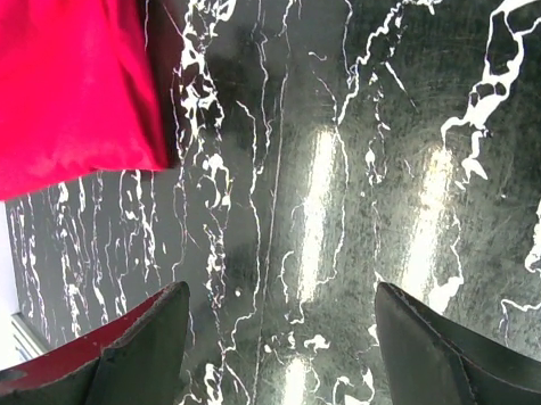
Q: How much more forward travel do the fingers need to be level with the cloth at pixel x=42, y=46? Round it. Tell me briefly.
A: 0.27 m from the fingertips.
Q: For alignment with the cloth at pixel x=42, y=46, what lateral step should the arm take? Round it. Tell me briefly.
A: Close to 0.20 m left.
